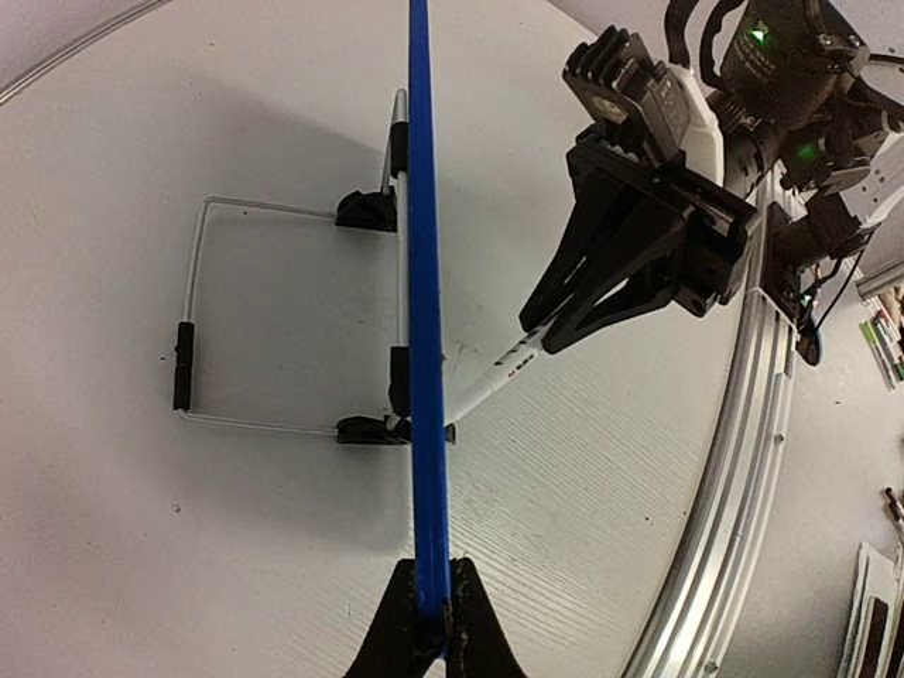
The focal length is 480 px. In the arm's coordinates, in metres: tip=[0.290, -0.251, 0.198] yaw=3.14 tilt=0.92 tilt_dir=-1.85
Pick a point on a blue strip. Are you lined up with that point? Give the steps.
Blue strip: at (425, 318)
Spot straight below the gripper: (330, 545)
Offset right in the image ≈ -0.011 m, after correcting for the viewing angle (in raw pixels, the point is right of the landing spot)
Offset up in the image ≈ 0.047 m
Image right, in the arm's axes = (cos(yaw), sin(yaw)) = (cos(3.14), sin(3.14)) = (-1.000, 0.002)
Image up, in the arm's axes = (-sin(yaw), cos(yaw)) = (-0.002, -1.000)
Move = offset right * image right + offset up * image up = -0.011 * (-1.000, 0.002) + 0.047 * (-0.002, -1.000) = (0.011, -0.047) m
New position = tip + move = (0.290, -0.251) + (0.011, -0.047) = (0.301, -0.298) m
Length of the move = sqrt(0.011^2 + (-0.047)^2) = 0.048 m
Lined up (within 0.02 m)? 0.048 >= 0.02, so no
